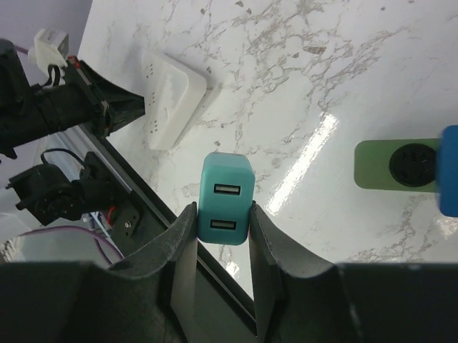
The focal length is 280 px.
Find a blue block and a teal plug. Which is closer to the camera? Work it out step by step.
Blue block: at (447, 156), depth ≈ 17.7 cm
Teal plug: at (227, 176), depth ≈ 13.3 cm
Depths: 13.3 < 17.7
Closer: teal plug
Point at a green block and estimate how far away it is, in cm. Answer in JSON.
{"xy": [373, 153], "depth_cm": 25.5}
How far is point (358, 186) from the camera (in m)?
0.290
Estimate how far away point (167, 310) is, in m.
0.063
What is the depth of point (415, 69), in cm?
25.8
